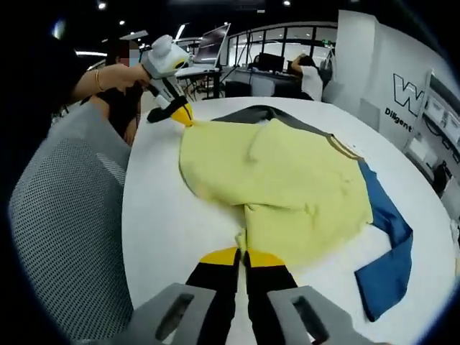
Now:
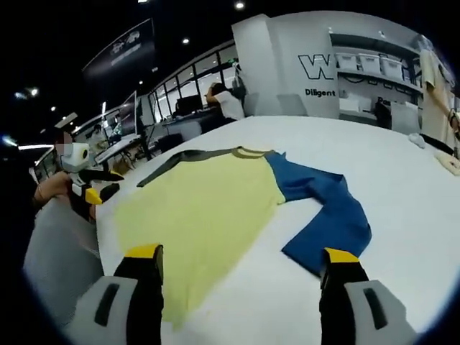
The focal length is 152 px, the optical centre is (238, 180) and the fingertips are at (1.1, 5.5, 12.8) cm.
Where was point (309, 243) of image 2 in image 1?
[372, 278]
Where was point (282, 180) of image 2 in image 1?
[373, 199]
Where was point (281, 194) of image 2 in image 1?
[371, 213]
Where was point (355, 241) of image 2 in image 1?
[393, 296]
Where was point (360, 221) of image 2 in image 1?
[404, 282]
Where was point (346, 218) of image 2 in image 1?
[399, 272]
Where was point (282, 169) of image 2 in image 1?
[374, 188]
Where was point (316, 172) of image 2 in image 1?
[397, 212]
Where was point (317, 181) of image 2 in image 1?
[396, 222]
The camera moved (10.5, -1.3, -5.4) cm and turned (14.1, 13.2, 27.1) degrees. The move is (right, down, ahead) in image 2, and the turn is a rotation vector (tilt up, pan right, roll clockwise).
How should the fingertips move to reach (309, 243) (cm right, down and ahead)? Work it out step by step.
Same point in image 1: (372, 278)
Lens distortion: too large to triangulate
Depth ≈ 17.0 cm
Right of the camera ≈ 9.2 cm
Down from the camera ≈ 8.2 cm
Offset = (right, down, depth) - fingertips = (9.2, 8.2, 17.0) - (1.1, 5.5, 12.8) = (8.1, 2.7, 4.2) cm
Would the fingertips close on that exact spot? no
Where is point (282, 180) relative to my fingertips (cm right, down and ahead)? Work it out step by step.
Same point in image 1: (373, 199)
Lens distortion: too large to triangulate
Depth ≈ 29.6 cm
Right of the camera ≈ 8.9 cm
Down from the camera ≈ 0.0 cm
Offset = (right, down, depth) - fingertips = (8.9, 0.0, 29.6) - (1.1, 5.5, 12.8) = (7.8, -5.5, 16.8) cm
Would the fingertips close on that exact spot? no
